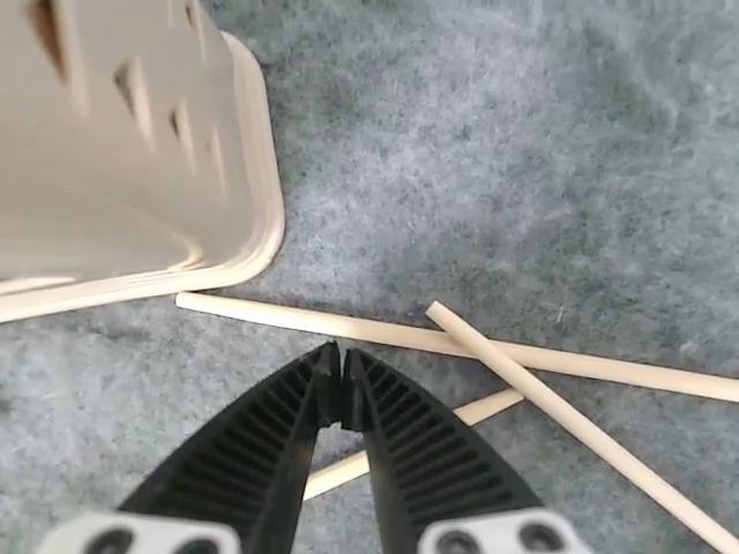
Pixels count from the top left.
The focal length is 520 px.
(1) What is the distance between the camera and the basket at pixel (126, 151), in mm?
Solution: 74 mm
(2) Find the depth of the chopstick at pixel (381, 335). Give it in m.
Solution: 0.142 m
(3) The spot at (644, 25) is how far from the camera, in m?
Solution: 0.141 m
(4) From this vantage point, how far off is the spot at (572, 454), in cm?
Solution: 13.9 cm
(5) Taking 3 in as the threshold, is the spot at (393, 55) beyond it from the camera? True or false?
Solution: true
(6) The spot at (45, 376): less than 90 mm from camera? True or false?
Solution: false
